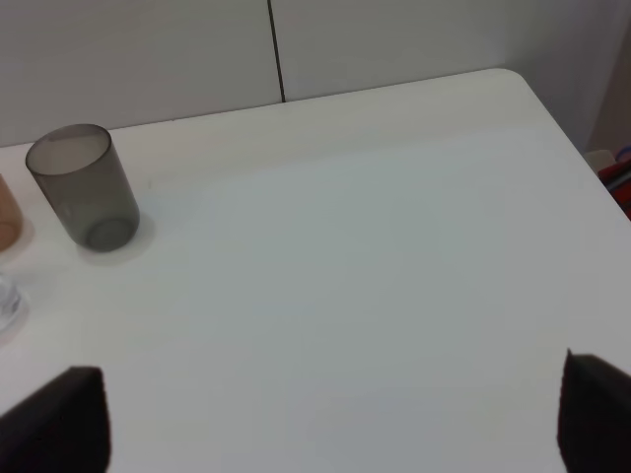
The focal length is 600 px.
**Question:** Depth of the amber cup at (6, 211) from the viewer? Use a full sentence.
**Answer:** From where the picture was taken, the amber cup at (6, 211) is about 0.534 m away.

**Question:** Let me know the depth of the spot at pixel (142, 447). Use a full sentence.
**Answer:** Relative to the camera, the spot at pixel (142, 447) sits at a depth of 0.397 m.

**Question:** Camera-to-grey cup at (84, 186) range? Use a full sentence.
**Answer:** The grey cup at (84, 186) has a depth from the camera of 0.478 m.

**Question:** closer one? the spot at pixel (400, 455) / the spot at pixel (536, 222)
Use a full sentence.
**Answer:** Looking at the spot at pixel (400, 455) and the spot at pixel (536, 222), what sits nearer the lens is the spot at pixel (400, 455).

